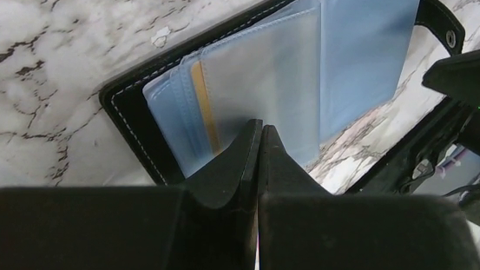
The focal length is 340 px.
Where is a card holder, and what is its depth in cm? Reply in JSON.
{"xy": [121, 99], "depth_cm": 11.0}
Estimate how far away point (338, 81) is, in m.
0.18
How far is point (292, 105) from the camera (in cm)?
16.4
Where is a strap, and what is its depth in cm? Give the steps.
Pixel: (434, 16)
Endpoints: (433, 33), (451, 12)
Size in the image = √((451 - 433)² + (33 - 12)²) = 28 px
Actual size ≈ 1.6 cm
Depth = focal length × actual size / size in the image = 340 × 1.6 / 28 = 19.4 cm
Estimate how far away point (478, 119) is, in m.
0.37
